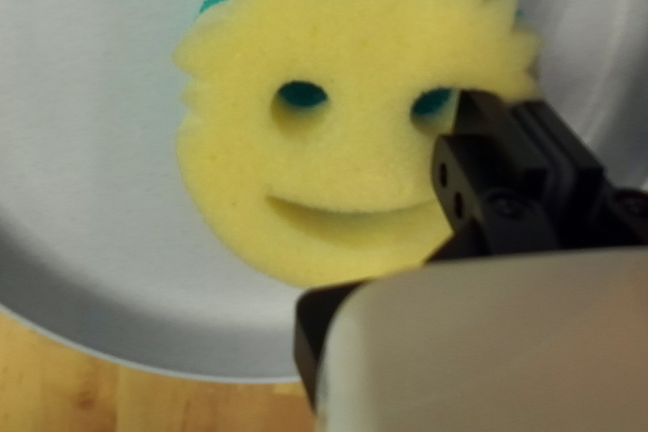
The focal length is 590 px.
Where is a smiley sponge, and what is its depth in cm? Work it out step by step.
Location: (330, 51)
Edge pixels: (203, 9), (430, 155)
Apparent span = √((430 - 203)² + (155 - 9)²) = 270 px
Real span ≈ 6.9 cm
Depth = focal length × real span / apparent span = 590 × 6.9 / 270 = 15.1 cm
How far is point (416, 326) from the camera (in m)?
0.071
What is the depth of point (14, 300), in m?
0.212
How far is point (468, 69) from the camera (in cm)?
14.3
